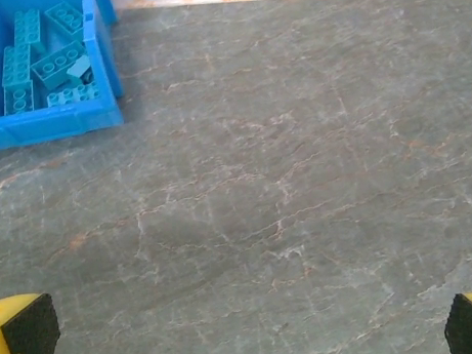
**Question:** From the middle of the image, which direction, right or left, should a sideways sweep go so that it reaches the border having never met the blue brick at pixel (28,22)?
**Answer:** right

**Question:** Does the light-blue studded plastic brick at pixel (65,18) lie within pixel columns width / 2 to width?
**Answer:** no

